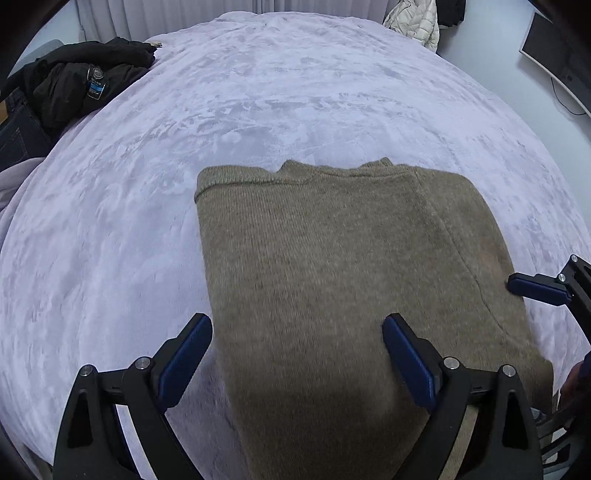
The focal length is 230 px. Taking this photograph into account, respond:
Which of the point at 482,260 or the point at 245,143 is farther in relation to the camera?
the point at 245,143

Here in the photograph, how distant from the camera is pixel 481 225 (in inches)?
5.07

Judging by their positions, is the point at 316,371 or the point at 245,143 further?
the point at 245,143

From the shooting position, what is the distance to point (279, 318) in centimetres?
10.3

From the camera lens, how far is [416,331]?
104 millimetres

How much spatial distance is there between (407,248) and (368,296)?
0.142 feet

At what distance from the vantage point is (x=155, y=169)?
19.7 centimetres

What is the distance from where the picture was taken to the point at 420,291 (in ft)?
0.377

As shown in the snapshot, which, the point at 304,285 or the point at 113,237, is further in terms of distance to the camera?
the point at 113,237

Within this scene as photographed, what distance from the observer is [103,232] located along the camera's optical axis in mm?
164

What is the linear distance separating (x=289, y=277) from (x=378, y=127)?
230mm

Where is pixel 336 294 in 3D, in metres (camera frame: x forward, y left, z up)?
(0.111, -0.019, -0.021)

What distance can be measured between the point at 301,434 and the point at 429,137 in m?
0.329

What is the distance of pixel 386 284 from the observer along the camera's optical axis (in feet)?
0.391

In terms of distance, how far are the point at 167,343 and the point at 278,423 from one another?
6.2 centimetres

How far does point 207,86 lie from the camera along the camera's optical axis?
0.267 m

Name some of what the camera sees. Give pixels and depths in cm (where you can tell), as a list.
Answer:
- monitor (557, 55)
- tan knitted sweater (332, 266): 12.1 cm
- cream puffer jacket (413, 22)
- lilac bed cover (258, 92): 26.0 cm
- black jacket (74, 77)

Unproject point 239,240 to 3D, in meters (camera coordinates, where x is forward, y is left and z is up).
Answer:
(0.126, 0.033, 0.007)
